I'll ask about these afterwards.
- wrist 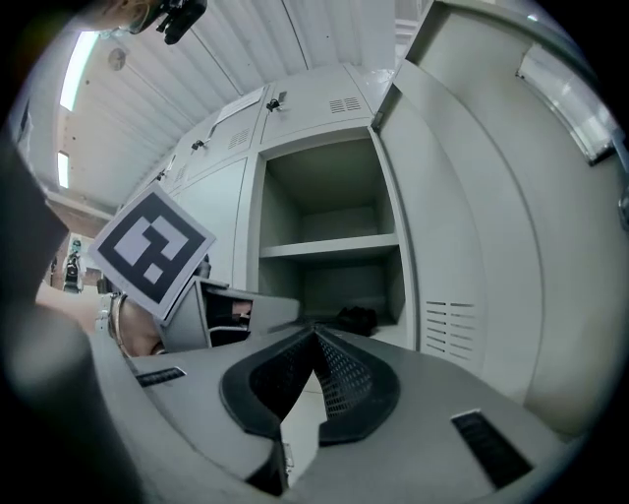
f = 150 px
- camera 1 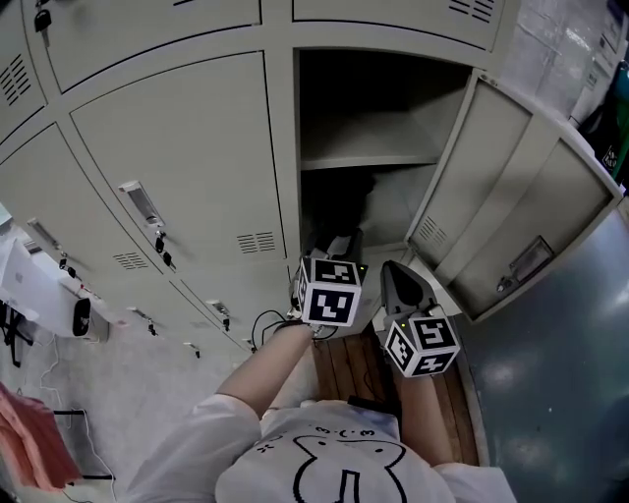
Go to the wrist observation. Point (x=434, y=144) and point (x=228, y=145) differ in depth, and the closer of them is point (x=434, y=144).
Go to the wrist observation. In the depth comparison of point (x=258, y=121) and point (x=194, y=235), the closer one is point (x=194, y=235).
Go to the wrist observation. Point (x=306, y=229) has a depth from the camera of 66.0 centimeters.
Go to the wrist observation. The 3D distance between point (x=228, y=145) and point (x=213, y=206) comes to 20.2 centimeters.
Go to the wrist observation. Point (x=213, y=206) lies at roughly 28.7 centimeters from the camera.
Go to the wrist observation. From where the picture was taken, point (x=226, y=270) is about 24.4 centimeters away.
